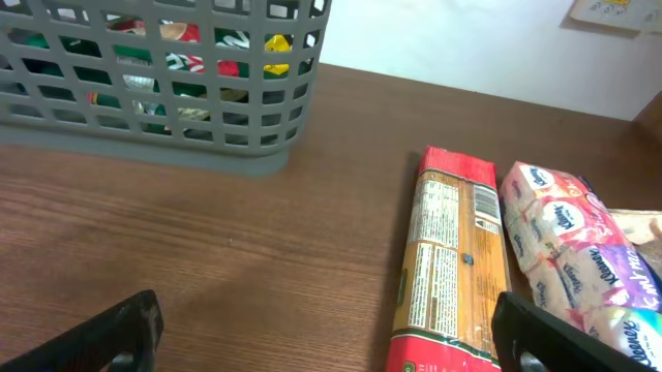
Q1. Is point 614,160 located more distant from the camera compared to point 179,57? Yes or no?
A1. Yes.

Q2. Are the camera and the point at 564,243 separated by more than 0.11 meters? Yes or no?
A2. Yes.

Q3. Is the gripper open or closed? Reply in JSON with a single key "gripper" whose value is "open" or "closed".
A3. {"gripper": "open"}

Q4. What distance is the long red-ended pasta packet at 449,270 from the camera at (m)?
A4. 0.255

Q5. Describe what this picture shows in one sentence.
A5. A grey plastic basket holding colourful packets stands on a brown wood-grain surface, with a long red-ended packet and a bundle of small wrapped packs marked "Wandy" to the right, and two black gripper fingers at the bottom.

